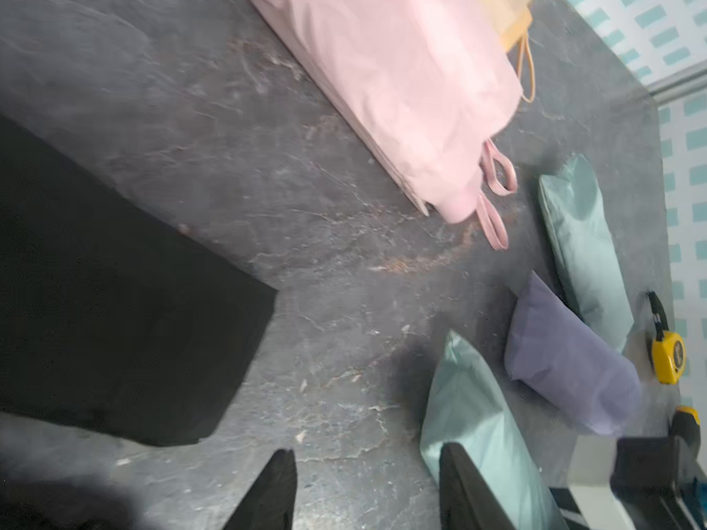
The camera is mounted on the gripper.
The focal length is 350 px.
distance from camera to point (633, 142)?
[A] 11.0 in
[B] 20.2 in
B
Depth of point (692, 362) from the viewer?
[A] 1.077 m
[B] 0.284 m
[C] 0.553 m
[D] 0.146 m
C
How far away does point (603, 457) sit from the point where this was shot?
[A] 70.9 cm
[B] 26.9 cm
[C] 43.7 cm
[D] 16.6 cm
D
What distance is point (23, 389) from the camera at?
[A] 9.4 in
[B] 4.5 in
B
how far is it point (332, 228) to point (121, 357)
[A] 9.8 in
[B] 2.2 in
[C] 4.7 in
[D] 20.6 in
C
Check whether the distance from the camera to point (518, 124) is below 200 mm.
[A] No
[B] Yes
A
